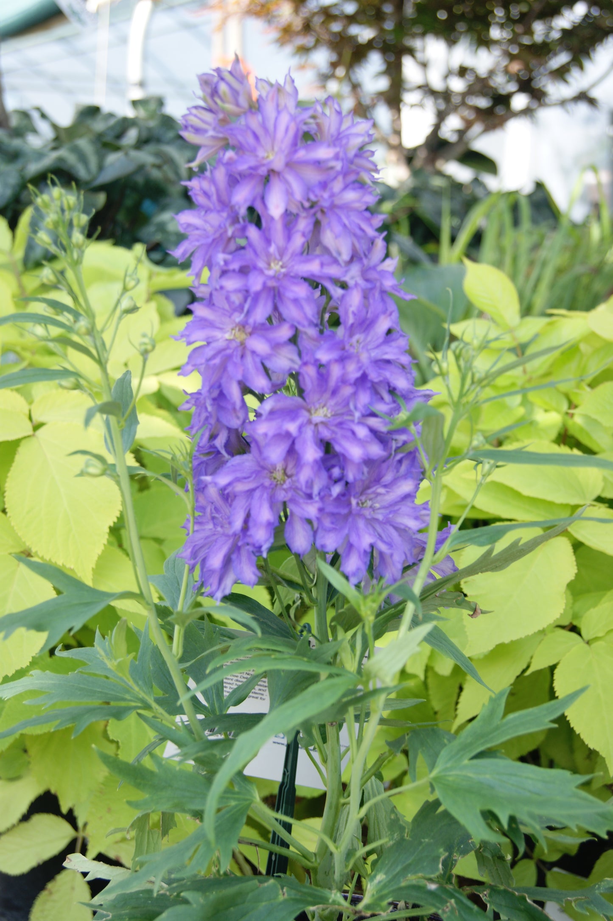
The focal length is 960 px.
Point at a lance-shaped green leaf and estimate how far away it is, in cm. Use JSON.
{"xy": [270, 730], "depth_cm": 40.0}
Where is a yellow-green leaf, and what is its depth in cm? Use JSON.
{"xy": [61, 497], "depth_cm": 72.5}
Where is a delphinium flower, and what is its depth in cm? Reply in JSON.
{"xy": [294, 341], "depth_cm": 48.3}
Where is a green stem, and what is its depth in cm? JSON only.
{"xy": [132, 519], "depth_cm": 47.6}
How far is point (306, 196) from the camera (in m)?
0.462
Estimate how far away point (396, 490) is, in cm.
46.4
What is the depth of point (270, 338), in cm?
45.0
